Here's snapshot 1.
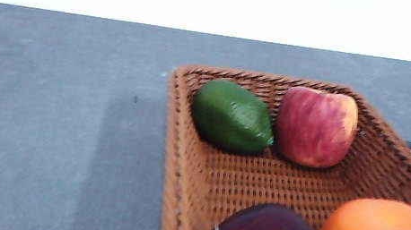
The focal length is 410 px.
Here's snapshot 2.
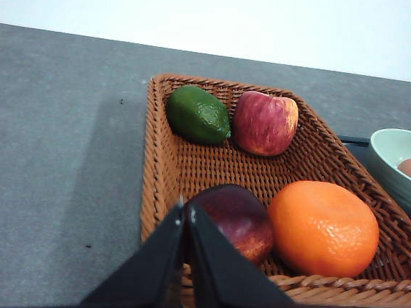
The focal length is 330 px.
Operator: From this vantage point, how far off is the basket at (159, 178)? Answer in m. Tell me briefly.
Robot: 0.230 m or so.
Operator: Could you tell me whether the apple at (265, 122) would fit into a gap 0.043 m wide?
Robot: no
